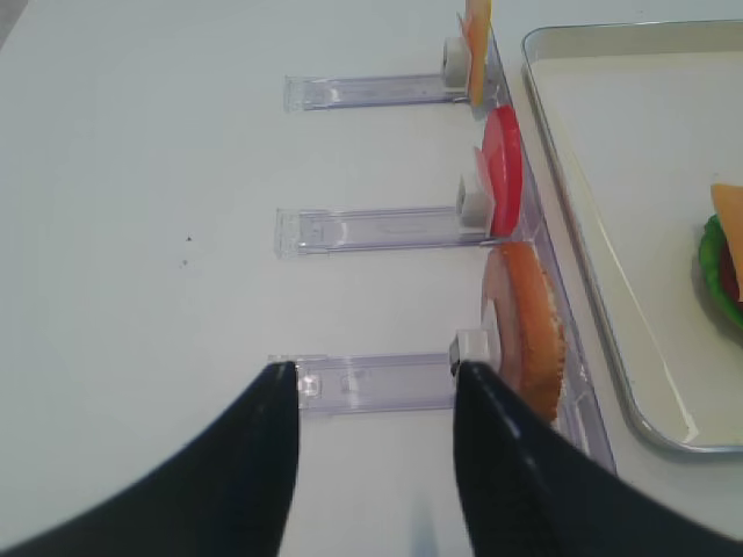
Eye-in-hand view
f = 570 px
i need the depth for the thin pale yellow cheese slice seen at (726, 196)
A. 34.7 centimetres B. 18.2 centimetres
A
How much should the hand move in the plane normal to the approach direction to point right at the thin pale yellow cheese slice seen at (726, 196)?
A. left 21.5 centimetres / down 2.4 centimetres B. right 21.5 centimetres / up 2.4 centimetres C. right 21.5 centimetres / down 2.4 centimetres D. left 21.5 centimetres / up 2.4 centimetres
C
